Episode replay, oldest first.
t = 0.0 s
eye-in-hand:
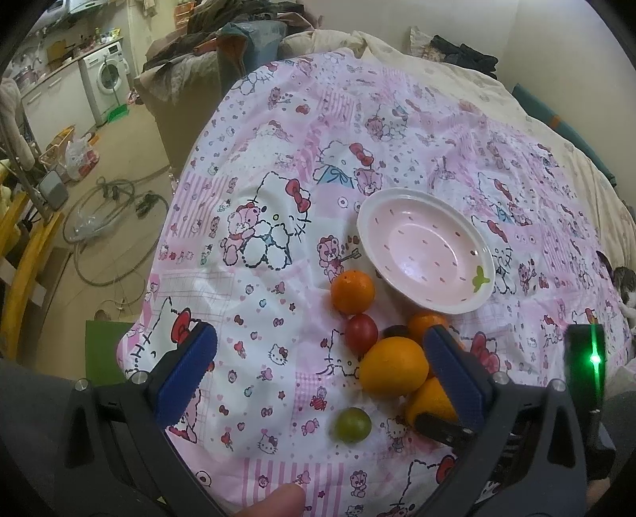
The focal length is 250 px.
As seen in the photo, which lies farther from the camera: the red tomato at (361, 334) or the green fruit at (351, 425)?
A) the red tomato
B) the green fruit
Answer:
A
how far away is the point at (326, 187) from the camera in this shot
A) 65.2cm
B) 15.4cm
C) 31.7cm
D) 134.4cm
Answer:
C
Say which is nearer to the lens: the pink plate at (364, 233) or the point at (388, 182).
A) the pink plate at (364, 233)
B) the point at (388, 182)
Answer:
A
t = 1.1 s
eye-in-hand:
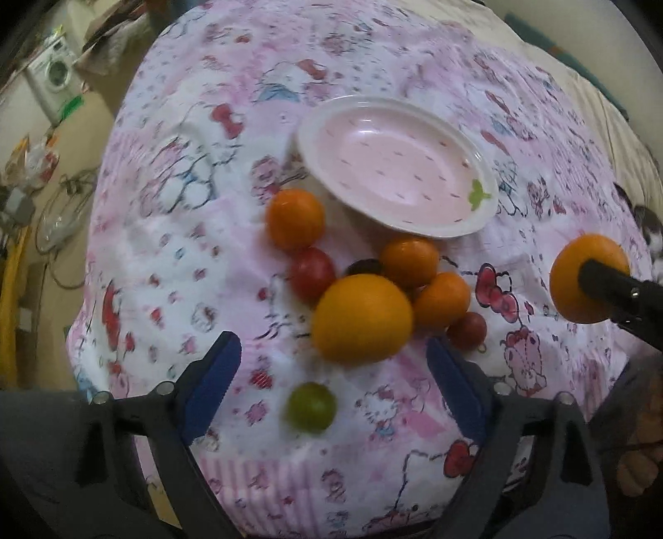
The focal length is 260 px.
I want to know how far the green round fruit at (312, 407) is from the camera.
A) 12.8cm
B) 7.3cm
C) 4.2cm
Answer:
A
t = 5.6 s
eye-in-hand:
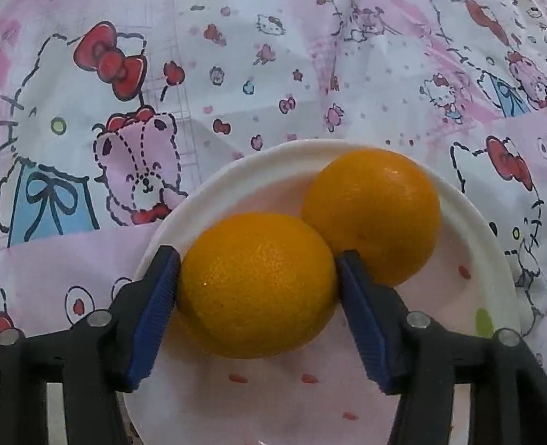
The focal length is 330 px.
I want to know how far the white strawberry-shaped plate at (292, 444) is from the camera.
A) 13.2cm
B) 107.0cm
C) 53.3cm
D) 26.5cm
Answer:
A
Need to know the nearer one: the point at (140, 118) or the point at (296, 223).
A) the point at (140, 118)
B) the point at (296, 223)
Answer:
B
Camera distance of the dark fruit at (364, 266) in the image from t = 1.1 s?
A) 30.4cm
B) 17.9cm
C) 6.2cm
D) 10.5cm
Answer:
B
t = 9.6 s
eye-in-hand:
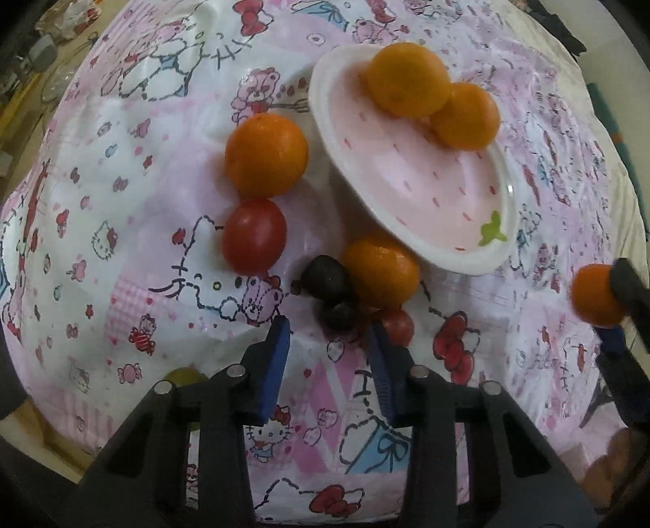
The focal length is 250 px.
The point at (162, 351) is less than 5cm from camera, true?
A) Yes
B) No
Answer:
B
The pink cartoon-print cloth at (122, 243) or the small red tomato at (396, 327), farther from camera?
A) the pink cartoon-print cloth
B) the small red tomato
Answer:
B
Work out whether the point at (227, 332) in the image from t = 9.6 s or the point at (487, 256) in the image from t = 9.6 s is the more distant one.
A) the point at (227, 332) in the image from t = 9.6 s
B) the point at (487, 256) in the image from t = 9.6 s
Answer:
B
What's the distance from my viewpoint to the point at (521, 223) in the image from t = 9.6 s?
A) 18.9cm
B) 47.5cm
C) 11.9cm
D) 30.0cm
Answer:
A
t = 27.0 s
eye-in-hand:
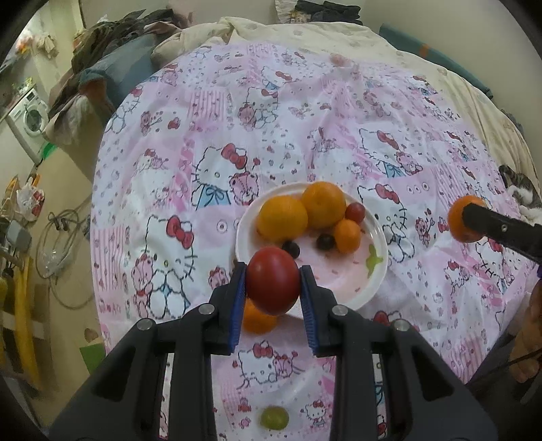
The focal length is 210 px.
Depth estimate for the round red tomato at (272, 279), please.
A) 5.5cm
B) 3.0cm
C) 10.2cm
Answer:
C
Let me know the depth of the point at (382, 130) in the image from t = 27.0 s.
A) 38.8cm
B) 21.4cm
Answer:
A
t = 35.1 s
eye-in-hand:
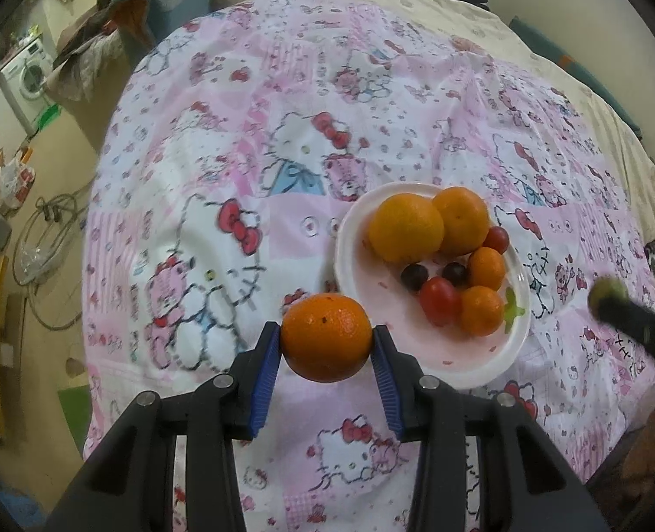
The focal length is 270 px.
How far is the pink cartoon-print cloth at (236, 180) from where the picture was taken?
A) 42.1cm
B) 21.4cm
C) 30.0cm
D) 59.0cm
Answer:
B
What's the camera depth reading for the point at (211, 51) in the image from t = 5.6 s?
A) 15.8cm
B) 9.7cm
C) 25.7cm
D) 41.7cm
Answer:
A
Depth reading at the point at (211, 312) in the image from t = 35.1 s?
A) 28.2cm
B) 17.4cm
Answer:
B
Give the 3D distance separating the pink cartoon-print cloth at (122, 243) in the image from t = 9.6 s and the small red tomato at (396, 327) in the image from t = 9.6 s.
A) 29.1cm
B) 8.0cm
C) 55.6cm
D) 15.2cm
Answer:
D
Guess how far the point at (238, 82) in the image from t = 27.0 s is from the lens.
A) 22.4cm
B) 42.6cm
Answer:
B
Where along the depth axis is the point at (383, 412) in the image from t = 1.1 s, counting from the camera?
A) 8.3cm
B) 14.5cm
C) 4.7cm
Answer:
B
